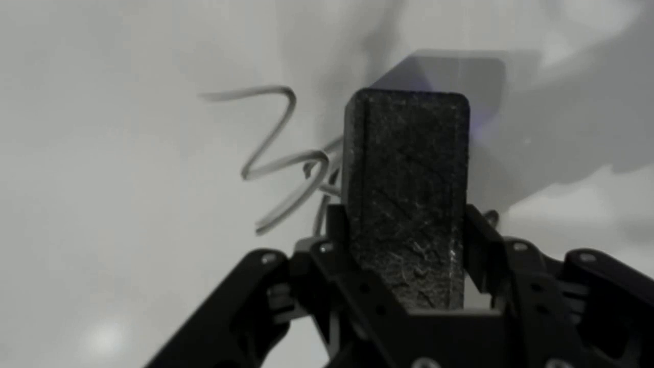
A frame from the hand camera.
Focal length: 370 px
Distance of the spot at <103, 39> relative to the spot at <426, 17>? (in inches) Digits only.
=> 6.0
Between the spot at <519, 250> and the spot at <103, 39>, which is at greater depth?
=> spot at <103, 39>
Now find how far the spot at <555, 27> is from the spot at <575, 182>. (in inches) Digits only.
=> 3.0
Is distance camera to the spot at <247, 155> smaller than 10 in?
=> Yes
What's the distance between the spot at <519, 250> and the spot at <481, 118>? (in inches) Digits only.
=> 3.3
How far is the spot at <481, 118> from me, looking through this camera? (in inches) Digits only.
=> 7.3
